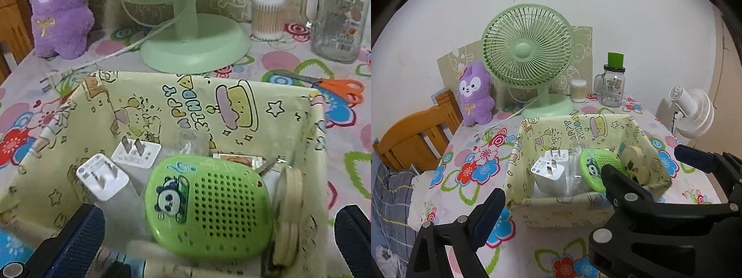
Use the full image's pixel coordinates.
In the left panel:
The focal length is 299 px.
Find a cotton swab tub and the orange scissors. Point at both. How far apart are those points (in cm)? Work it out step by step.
Cotton swab tub: at (268, 15), depth ~ 44.2 cm
Orange scissors: at (338, 88), depth ~ 37.5 cm
Difference across the image ~ 14.8 cm
Depth difference = 44.2 - 37.5 = 6.7 cm
Straight-line distance = sqrt(difference across the image**2 + depth difference**2) = sqrt(14.8**2 + 6.7**2) = 16.2 cm
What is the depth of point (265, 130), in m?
0.244
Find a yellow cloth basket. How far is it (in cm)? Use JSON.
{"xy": [173, 104], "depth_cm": 24.7}
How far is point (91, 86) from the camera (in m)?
0.241
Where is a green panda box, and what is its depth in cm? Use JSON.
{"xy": [210, 208], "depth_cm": 19.3}
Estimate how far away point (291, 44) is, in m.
0.464
